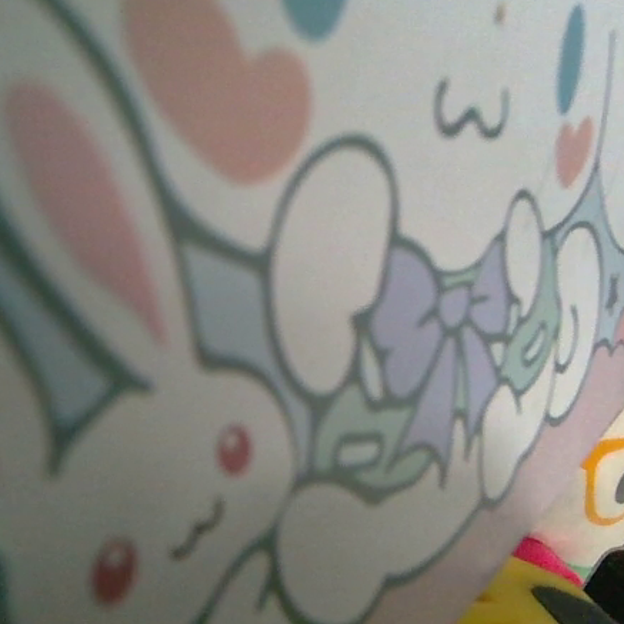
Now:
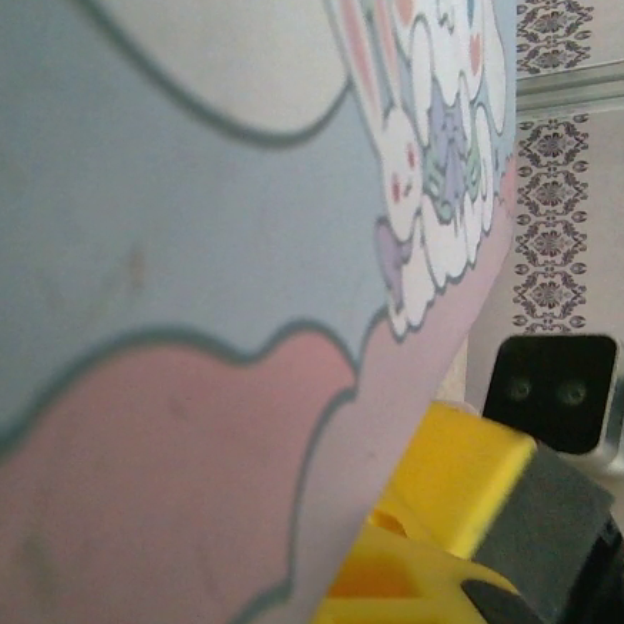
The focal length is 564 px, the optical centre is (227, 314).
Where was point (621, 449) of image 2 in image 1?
out of view
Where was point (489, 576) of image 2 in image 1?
on the gripper
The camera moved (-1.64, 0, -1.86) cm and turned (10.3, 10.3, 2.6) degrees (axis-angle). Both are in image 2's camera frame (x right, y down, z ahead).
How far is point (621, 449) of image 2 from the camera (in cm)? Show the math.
In image 1: out of view, so can't triangulate
Estimated depth ≈ 16.7 cm
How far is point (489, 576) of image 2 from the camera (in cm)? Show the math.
In image 1: it moves with the camera, so can't triangulate
Estimated depth ≈ 6.5 cm
